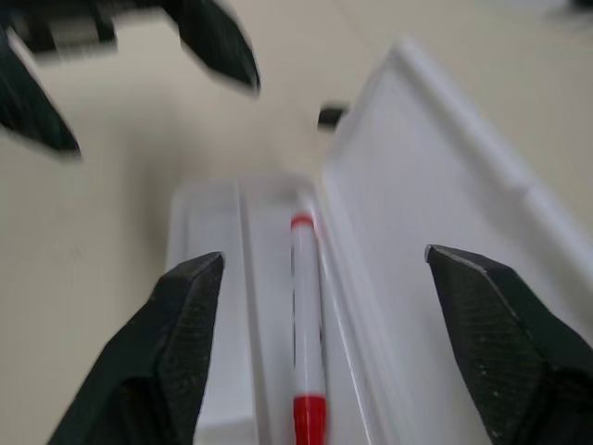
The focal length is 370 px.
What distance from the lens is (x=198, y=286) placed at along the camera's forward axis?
8.0 cm

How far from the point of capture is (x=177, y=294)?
2.88 inches

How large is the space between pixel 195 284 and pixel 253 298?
4.58 inches

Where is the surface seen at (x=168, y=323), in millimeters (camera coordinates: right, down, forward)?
(-22, 18, 65)

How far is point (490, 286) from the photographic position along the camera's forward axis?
0.073 meters

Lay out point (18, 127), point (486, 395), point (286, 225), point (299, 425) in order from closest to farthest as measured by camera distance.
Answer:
point (486, 395), point (18, 127), point (299, 425), point (286, 225)

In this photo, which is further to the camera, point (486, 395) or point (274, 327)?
point (274, 327)

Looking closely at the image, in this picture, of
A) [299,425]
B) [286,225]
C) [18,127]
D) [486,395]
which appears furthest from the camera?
[286,225]

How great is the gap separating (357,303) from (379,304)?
1.3 centimetres

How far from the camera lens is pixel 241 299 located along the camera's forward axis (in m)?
0.192

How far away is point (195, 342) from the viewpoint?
75mm

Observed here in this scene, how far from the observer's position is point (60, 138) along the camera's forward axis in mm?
115

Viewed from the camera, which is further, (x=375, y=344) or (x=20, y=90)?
(x=375, y=344)

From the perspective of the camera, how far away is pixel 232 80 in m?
0.158

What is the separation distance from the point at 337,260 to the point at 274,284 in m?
0.037

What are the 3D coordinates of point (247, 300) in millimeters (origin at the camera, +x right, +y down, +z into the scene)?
(-23, 41, 191)

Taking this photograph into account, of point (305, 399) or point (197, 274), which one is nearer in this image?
point (197, 274)

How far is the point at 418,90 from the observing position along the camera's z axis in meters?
0.173

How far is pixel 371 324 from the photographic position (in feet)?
0.568

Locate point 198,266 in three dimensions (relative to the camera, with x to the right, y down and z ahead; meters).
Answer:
(-0.022, 0.011, 0.088)

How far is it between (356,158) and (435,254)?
12.4 cm

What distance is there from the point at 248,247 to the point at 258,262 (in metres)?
0.012
